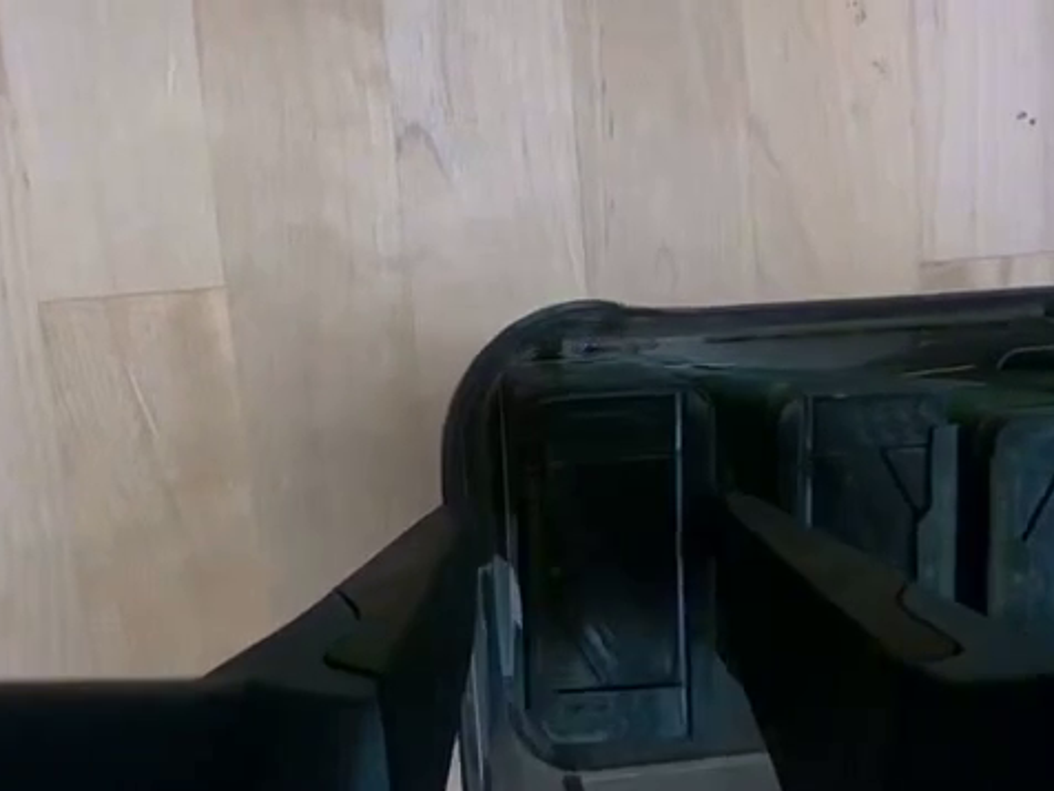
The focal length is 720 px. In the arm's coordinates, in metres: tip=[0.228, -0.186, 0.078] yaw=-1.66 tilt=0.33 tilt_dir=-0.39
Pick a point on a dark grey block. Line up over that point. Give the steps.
Dark grey block: at (596, 543)
Going straight down, the gripper lands at: (587, 522)
Gap right in the image ≈ 0.000 m
Gap up in the image ≈ -0.002 m
Image right, in the arm's axes = (cos(yaw), sin(yaw)) = (cos(-1.66), sin(-1.66)) = (-0.089, -0.996)
Image up, in the arm's axes = (-sin(yaw), cos(yaw)) = (0.996, -0.089)
Move = gap right · image right + gap up · image up = 0.000 · (-0.089, -0.996) + (-0.002) · (0.996, -0.089) = (-0.002, 0.000) m
New position = tip + move = (0.228, -0.186) + (-0.002, 0.000) = (0.226, -0.186) m
Length of the move = √((-0.002)² + 0.000²) = 0.002 m
Lined up already (within 0.02 m)? 0.002 < 0.02, so yes
